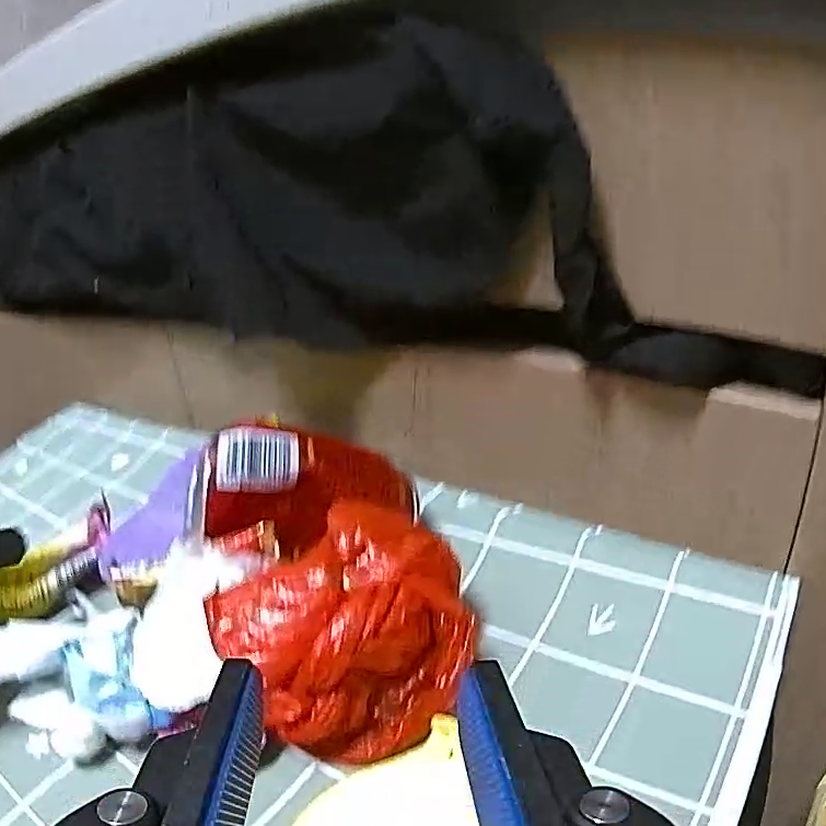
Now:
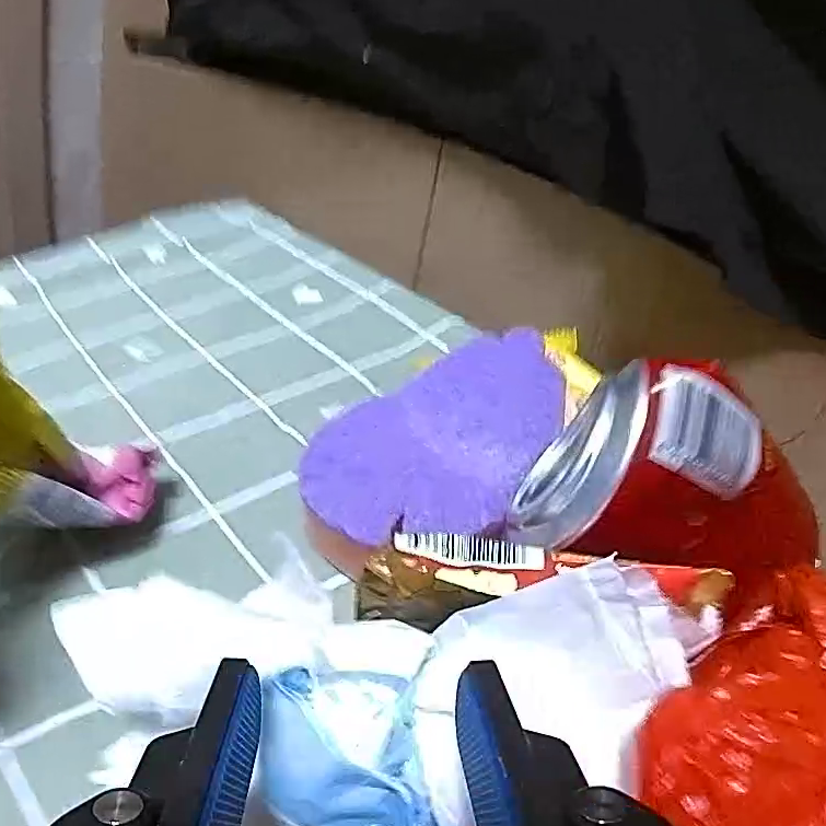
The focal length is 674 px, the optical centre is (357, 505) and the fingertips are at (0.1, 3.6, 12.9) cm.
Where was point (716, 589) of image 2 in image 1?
[270, 535]
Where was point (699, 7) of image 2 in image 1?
[230, 178]
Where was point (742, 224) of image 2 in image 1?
[312, 304]
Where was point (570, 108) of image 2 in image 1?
[200, 276]
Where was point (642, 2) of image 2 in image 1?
[199, 195]
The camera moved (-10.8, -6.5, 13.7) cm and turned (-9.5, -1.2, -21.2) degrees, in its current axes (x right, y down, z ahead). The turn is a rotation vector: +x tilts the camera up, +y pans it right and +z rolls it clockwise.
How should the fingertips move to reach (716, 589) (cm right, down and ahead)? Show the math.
Match in image 1: (270, 535)
Lens distortion: too large to triangulate
Estimated depth: about 14.0 cm
Right of the camera: about 8.4 cm
Down from the camera: about 1.9 cm
From the fingertips = (right, down, depth) - fingertips = (8.4, 1.9, 14.0) - (0.1, 3.6, 12.9) = (8.3, -1.7, 1.1) cm
Is that point where the fingertips would close? no
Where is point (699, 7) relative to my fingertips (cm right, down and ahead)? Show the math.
Match in image 1: (230, 178)
Lens distortion: too large to triangulate
Estimated depth: about 17.3 cm
Right of the camera: about 12.6 cm
Down from the camera: about -18.4 cm
From the fingertips = (right, down, depth) - fingertips = (12.6, -18.4, 17.3) - (0.1, 3.6, 12.9) = (12.5, -22.0, 4.4) cm
Is that point where the fingertips would close? no
